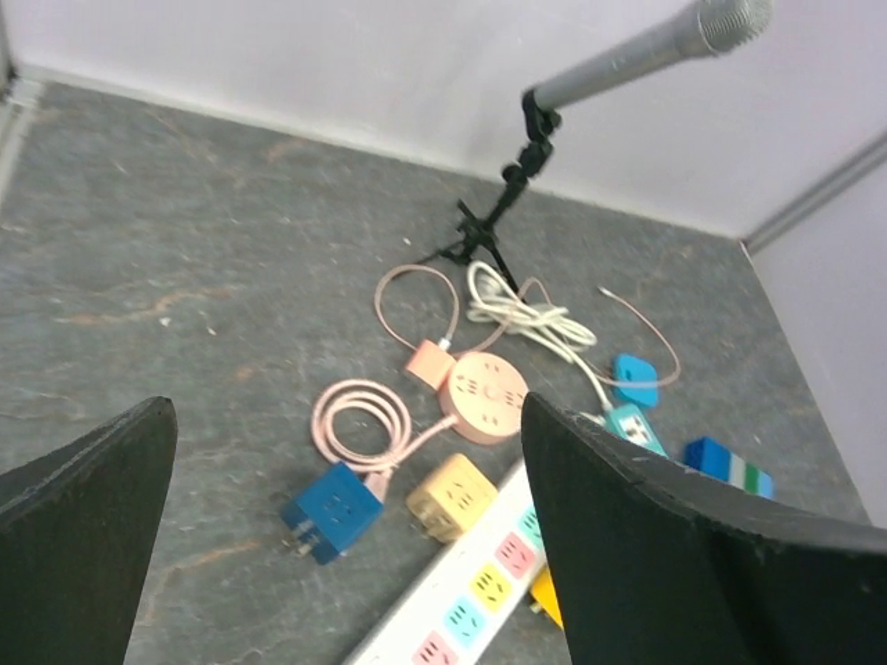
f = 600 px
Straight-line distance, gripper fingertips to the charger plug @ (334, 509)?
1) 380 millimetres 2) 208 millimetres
1)
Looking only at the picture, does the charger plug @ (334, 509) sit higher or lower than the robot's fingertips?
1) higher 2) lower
2)
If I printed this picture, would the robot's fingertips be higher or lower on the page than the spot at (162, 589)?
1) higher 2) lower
1)
